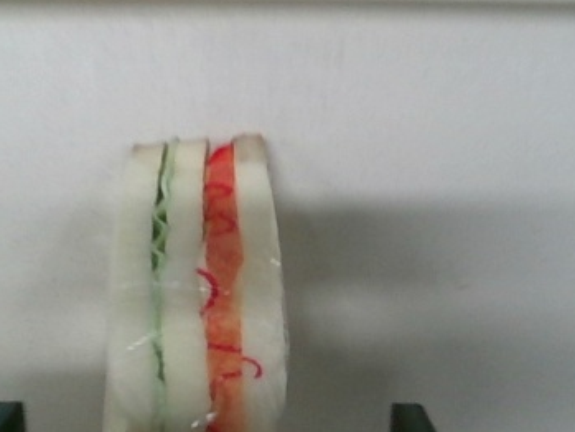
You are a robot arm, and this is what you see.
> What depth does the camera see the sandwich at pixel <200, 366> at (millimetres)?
162 millimetres
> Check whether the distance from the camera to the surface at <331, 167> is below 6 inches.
No
